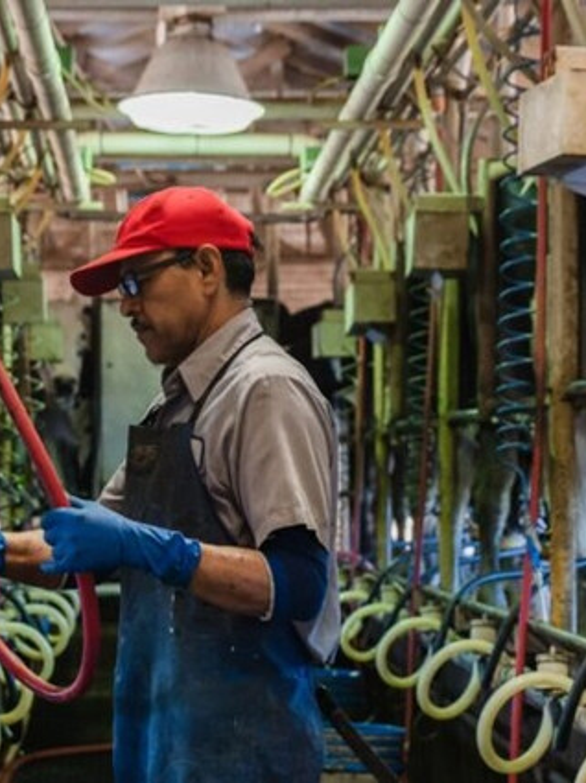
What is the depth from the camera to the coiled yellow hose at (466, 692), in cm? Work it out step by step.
Opposite edges: (453, 641), (453, 719)
Real size parallel to the image plane ≈ 25.0 cm
Size in the image = 719 - 641 = 78 px
Focal length ≈ 1540 px
Depth = focal length * real size / size in the image = 1540 * 25.0 / 78 = 493.6 cm
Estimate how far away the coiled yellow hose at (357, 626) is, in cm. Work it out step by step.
Opposite edges: (382, 601), (356, 662)
Real size parallel to the image plane ≈ 30.7 cm
Size in the image = sqrt((382 - 356)^2 + (662 - 601)^2) = 66 px
Depth = focal length * real size / size in the image = 1540 * 30.7 / 66 = 716.3 cm
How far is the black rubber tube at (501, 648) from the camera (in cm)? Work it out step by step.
Opposite edges: (513, 607), (489, 688)
Real size parallel to the image plane ≈ 26.9 cm
Size in the image = sqrt((513 - 489)^2 + (688 - 607)^2) = 84 px
Depth = focal length * real size / size in the image = 1540 * 26.9 / 84 = 493.2 cm
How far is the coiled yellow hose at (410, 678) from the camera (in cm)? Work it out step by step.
Opposite edges: (425, 615), (392, 687)
Real size parallel to the image plane ≈ 31.5 cm
Size in the image = sqrt((425 - 392)^2 + (687 - 615)^2) = 79 px
Depth = focal length * real size / size in the image = 1540 * 31.5 / 79 = 614.1 cm
